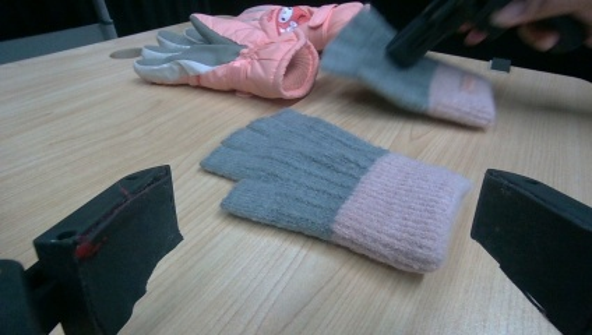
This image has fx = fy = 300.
Question: Quick one: depth of point column 49, row 91? Reply in plain English.
Answer: Roughly 31.3 cm from the viewpoint.

Question: How far from the camera would you say point column 137, row 55 is? Reply in plain English.
Answer: Close to 41.5 cm.

Question: I'd like the distance from the camera to point column 556, row 101. Reply in plain English.
Answer: Depth: 30.0 cm.

Question: Of point column 239, row 105 and point column 416, row 258, is the latter farther from the camera?
Answer: no

Question: Would point column 212, row 143 be more than 33 cm from the camera in this shot?
Answer: no

